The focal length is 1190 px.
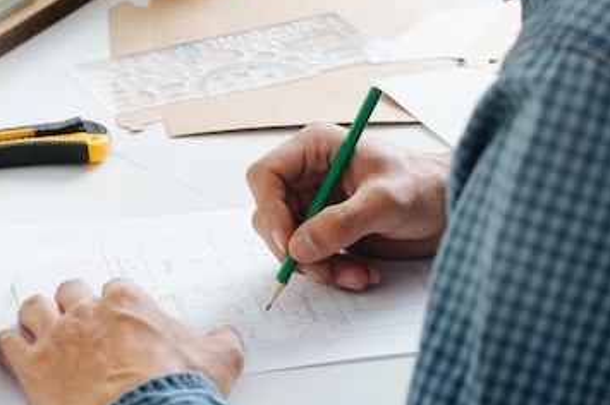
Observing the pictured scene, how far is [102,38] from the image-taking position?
1356 millimetres

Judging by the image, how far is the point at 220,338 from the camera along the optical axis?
0.86 m

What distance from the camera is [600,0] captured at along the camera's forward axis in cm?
54

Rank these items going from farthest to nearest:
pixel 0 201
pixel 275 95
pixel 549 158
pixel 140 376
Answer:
pixel 275 95, pixel 0 201, pixel 140 376, pixel 549 158

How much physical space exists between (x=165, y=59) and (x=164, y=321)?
1.69 ft

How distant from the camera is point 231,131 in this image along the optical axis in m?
1.18

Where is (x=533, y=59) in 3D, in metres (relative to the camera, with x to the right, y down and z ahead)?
(0.10, -0.06, 0.54)

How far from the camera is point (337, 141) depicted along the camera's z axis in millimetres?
1022

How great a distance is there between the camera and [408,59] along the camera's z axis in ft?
4.33

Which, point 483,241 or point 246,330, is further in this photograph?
point 246,330

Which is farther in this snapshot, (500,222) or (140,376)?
(140,376)

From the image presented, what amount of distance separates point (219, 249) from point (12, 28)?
48 cm

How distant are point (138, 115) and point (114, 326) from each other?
0.40m

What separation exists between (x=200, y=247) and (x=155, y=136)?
0.71 feet

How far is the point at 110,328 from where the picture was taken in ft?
2.75

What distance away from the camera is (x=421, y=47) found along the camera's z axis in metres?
1.35

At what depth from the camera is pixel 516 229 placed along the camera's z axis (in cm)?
53

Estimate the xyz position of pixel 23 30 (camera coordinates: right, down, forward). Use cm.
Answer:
(-32, -20, 133)

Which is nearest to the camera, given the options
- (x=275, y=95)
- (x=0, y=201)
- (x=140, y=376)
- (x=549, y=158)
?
(x=549, y=158)

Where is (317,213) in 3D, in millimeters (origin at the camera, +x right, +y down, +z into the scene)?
(9, 9, 958)

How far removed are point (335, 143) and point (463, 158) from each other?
17.1 inches

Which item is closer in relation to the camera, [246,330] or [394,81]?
[246,330]

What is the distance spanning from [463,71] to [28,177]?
50 centimetres
